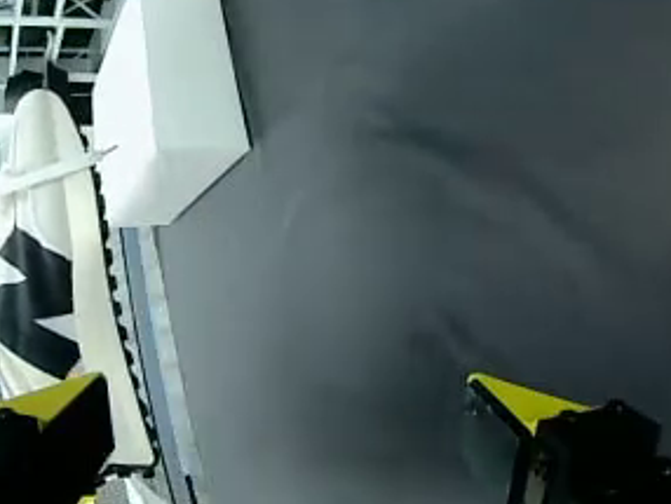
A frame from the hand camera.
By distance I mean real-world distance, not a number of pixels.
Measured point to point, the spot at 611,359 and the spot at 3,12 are 173 inches apart.
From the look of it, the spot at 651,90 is 10 inches from the camera.
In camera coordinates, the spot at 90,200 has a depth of 11 inches.
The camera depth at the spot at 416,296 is 18 inches.
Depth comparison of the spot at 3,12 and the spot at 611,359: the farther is the spot at 3,12.
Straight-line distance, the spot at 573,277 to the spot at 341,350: 11 inches.
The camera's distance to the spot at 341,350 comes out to 22 inches.
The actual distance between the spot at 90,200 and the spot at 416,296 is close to 12 inches.
